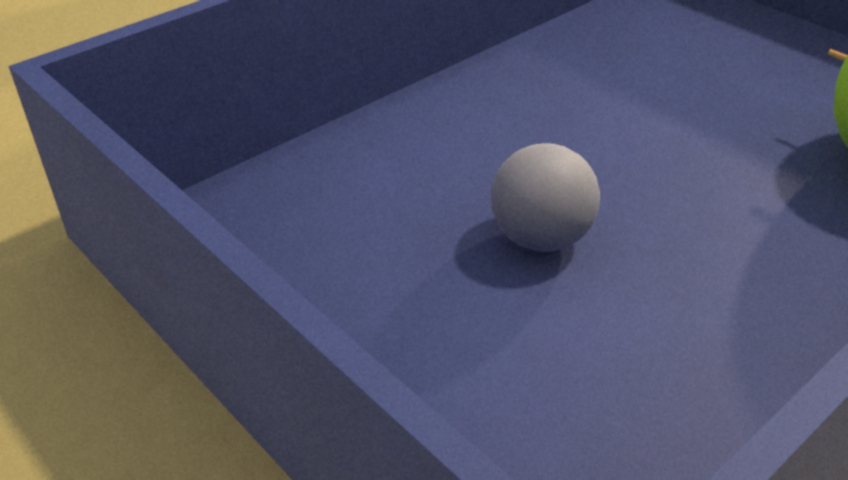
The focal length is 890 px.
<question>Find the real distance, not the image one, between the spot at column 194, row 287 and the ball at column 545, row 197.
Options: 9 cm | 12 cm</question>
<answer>12 cm</answer>
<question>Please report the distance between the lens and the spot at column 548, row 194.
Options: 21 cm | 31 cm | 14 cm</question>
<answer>31 cm</answer>
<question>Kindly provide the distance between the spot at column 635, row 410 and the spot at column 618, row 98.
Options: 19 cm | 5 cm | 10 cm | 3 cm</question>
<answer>19 cm</answer>
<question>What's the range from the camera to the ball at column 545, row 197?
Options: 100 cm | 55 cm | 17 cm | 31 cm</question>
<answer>31 cm</answer>
